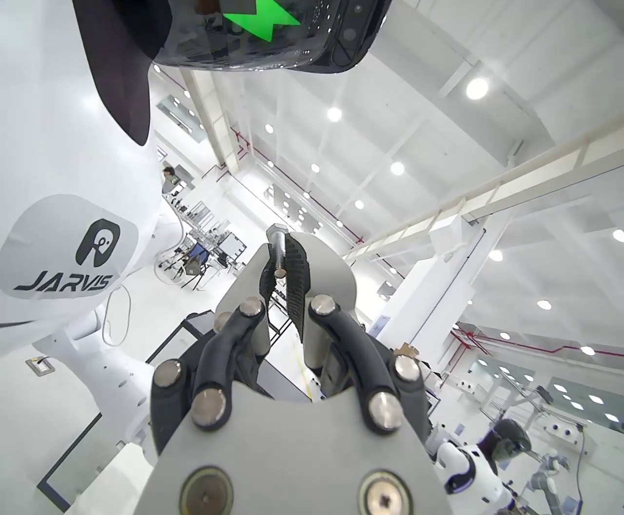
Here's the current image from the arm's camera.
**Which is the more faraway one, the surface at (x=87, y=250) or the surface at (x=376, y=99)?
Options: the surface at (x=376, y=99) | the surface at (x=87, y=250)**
the surface at (x=376, y=99)

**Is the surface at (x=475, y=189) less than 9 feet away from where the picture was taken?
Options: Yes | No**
No

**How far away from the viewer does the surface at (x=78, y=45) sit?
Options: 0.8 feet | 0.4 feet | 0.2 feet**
0.4 feet

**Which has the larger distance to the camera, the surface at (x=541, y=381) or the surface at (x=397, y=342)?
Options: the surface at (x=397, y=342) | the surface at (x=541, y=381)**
the surface at (x=541, y=381)

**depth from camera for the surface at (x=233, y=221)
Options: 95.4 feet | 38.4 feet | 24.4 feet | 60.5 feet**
24.4 feet

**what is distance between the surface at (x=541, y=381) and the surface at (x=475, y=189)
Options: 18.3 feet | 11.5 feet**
18.3 feet

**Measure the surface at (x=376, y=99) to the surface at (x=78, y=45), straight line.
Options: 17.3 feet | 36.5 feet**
17.3 feet

